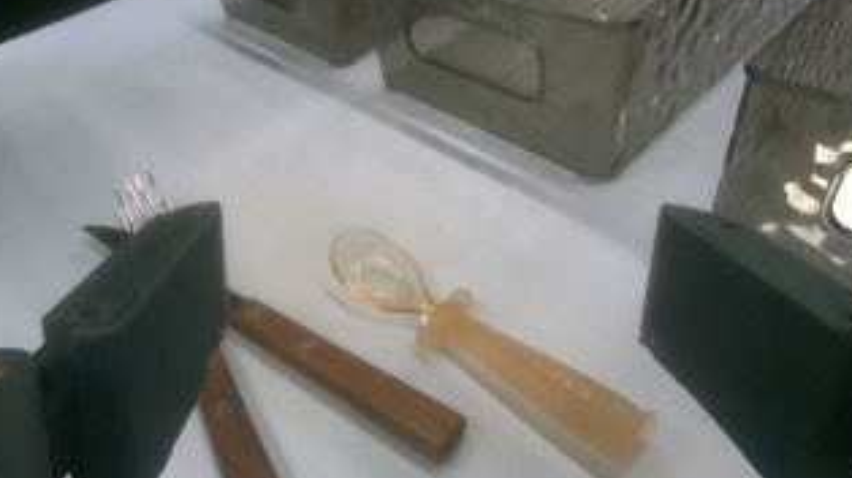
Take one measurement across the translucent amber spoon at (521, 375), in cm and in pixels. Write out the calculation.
True size ≈ 13.9 cm
Edges: (332, 249), (637, 452)
Size in the image = sqrt((637 - 332)^2 + (452 - 249)^2) = 366 px
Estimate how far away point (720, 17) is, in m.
0.267
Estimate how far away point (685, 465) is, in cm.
17.1
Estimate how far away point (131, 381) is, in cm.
6.5
